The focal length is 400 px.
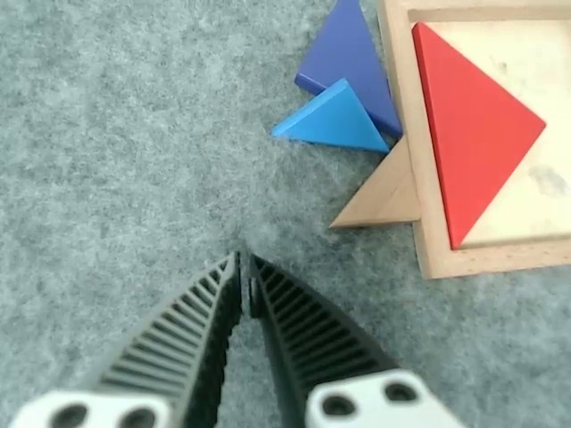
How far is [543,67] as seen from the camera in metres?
0.17

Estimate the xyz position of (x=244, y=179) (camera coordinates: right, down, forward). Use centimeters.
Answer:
(-1.5, -1.5, 15.1)

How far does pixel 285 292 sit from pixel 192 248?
45 millimetres

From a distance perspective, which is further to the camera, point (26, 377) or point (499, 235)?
point (499, 235)

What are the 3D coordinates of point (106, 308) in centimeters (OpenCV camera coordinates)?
(-6.1, 3.0, 13.8)

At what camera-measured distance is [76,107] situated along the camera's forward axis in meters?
0.15

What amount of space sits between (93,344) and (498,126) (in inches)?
6.75

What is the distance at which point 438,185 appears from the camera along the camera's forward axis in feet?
0.51

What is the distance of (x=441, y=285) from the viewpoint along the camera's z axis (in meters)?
0.15

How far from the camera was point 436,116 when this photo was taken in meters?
0.16

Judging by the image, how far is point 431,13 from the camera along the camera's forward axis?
17.1 centimetres

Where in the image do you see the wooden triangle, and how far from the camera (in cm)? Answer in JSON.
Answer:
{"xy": [380, 192], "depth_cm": 15.3}

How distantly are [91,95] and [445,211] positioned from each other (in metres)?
0.14

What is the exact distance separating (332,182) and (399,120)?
38 millimetres

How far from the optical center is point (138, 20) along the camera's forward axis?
0.16 meters

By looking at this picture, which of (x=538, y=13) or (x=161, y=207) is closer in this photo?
(x=161, y=207)

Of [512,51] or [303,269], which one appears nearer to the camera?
[303,269]

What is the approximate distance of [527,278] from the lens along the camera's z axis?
154 mm
